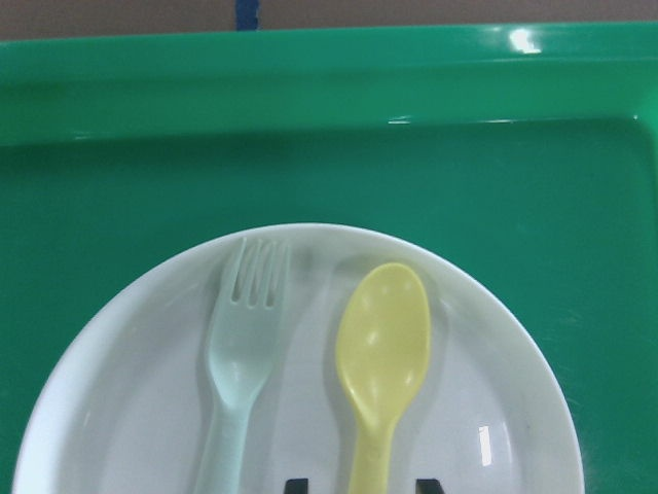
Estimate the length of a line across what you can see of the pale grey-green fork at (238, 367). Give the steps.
Real size ≈ 2.3 cm
Edges: (205, 361), (271, 374)
Apparent size = √((271 - 205)² + (374 - 361)²) = 67 px
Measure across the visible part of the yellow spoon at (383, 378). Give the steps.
Real size ≈ 3.1 cm
Edges: (338, 378), (424, 378)
Apparent size = 424 - 338 = 86 px
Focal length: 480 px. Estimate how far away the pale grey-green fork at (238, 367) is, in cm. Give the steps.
Distance from the camera = focal length · real size / apparent size = 480 · 2.3 / 67 = 16.5 cm
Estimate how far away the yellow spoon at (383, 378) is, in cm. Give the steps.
Distance from the camera = focal length · real size / apparent size = 480 · 3.1 / 86 = 17.3 cm
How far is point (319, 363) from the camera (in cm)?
17.7
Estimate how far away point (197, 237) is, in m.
0.181
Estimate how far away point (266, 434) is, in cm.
17.4
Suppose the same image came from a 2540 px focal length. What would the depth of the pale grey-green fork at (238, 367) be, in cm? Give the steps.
Distance from the camera = focal length · real size / apparent size = 2540 · 2.3 / 67 = 87.2 cm
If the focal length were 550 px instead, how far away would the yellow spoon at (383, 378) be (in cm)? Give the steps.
Distance from the camera = focal length · real size / apparent size = 550 · 3.1 / 86 = 19.8 cm
